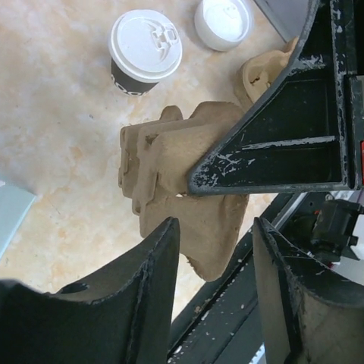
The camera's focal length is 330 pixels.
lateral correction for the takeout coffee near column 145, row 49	left
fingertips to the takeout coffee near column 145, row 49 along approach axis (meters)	0.296
